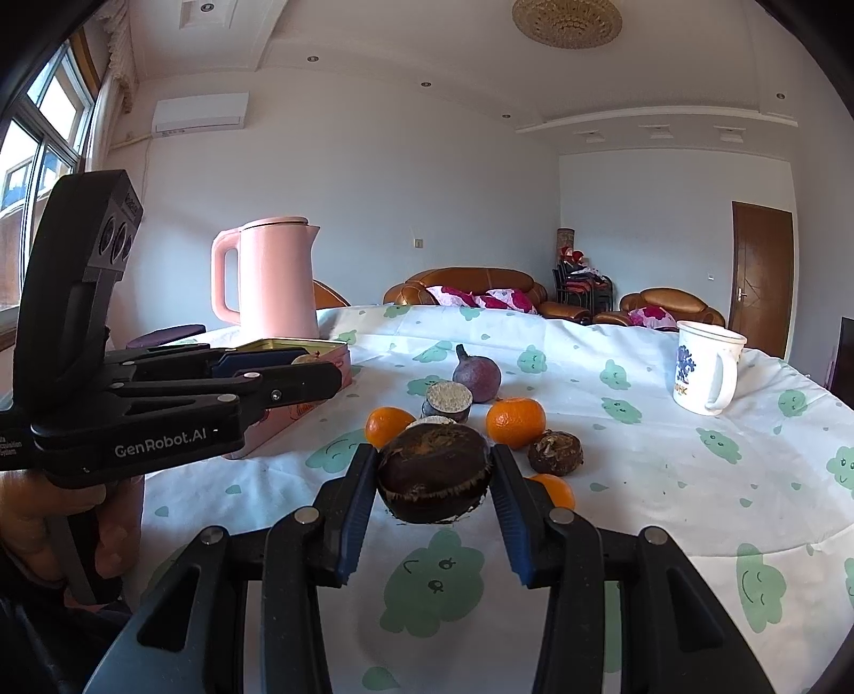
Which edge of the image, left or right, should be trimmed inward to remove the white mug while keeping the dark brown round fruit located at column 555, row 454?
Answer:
right
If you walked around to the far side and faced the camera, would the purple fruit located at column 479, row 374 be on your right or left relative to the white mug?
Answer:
right
